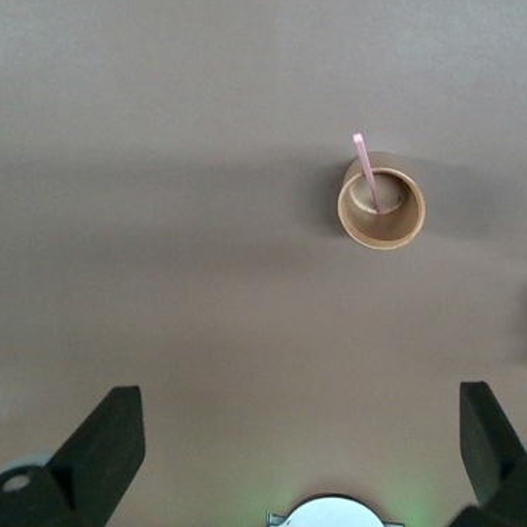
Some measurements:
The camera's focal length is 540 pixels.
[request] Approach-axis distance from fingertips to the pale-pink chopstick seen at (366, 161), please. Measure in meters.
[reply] 0.373 m from the fingertips.
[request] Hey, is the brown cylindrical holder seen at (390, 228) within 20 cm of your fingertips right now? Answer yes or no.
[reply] no
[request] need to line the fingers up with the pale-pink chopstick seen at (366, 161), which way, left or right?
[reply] The pale-pink chopstick seen at (366, 161)? right.
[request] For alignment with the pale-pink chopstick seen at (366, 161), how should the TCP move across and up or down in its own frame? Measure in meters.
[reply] It's 0.040 m to the right and 0.050 m up.
